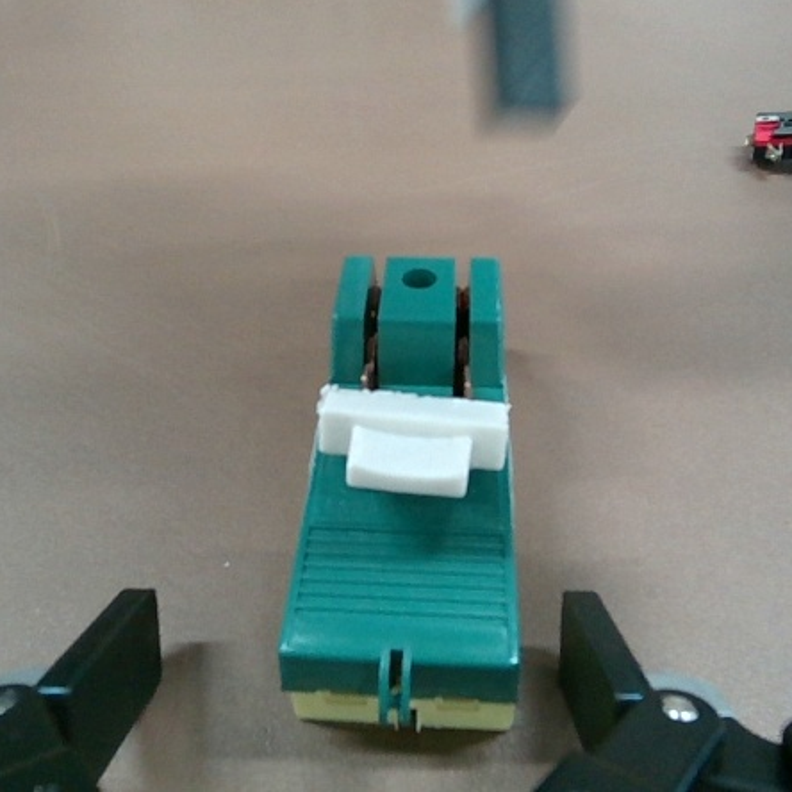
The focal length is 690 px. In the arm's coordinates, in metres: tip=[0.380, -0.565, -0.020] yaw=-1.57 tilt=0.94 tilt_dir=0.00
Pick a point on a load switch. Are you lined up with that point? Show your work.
Load switch: at (400, 552)
Spot straight below the gripper: (358, 632)
Offset right in the picture ≈ 0.011 m
Offset up in the picture ≈ -0.005 m, ignoring height (the point only appears above the landing spot because of the viewpoint)
Picture right, in the arm's axes = (cos(yaw), sin(yaw)) = (cos(-1.57), sin(-1.57)) = (0.001, -1.000)
Picture up, in the arm's axes = (-sin(yaw), cos(yaw)) = (1.000, 0.001)
Move = offset right × picture right + offset up × picture up = 0.011 × (0.001, -1.000) + (-0.005) × (1.000, 0.001) = (-0.005, -0.011) m
Target = tip + move = (0.380, -0.565) + (-0.005, -0.011) = (0.375, -0.576) m
Length of the move = √((-0.005)² + (-0.011)²) = 0.012 m
Lined up (within 0.02 m)? 0.012 < 0.02, so yes
